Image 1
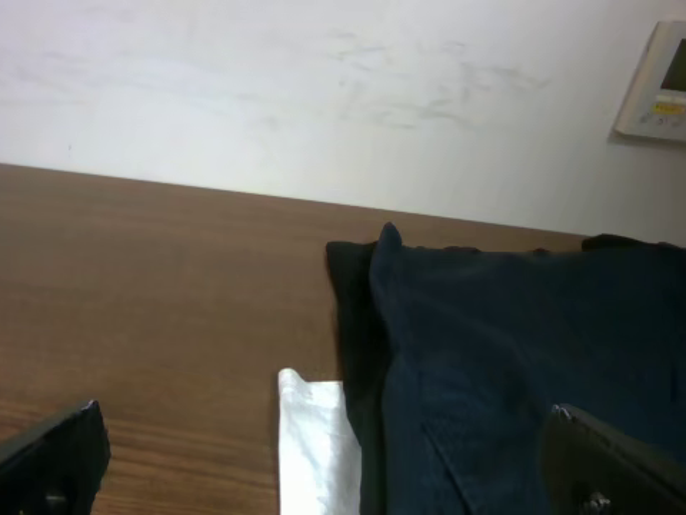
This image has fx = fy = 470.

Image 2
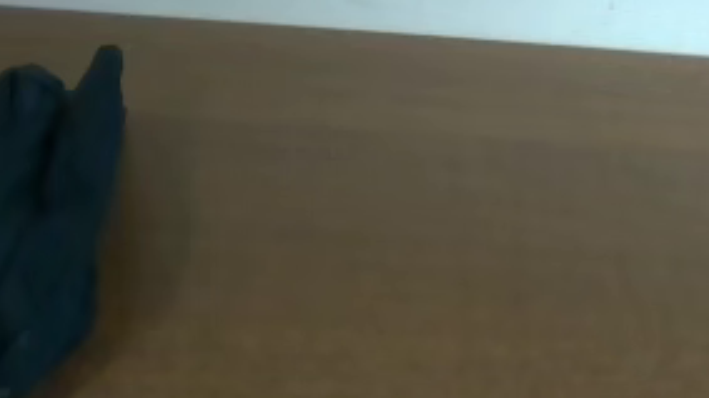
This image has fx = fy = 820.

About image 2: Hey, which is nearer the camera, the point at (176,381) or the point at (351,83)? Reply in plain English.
Between the point at (176,381) and the point at (351,83), the one closer to the camera is the point at (176,381).
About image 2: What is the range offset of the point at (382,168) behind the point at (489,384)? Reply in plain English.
The distance from the camera to the point at (382,168) exceeds that to the point at (489,384) by 13.2cm.
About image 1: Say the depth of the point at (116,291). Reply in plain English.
Looking through the camera, the point at (116,291) is about 40.3cm away.
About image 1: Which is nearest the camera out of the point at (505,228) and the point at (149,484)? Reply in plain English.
The nearer to the camera, of the point at (505,228) and the point at (149,484), is the point at (149,484).
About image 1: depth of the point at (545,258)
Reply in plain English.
Measured from the camera, the point at (545,258) is 50.1cm away.
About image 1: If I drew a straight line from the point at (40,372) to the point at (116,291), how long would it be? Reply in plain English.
As the crow flies, the point at (40,372) to the point at (116,291) is 10.4cm.
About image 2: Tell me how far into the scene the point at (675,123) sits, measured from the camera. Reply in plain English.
The distance from the camera to the point at (675,123) comes out to 51.5cm.
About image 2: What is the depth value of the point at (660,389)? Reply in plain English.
Looking through the camera, the point at (660,389) is about 32.7cm away.
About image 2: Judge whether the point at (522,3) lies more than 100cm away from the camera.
no
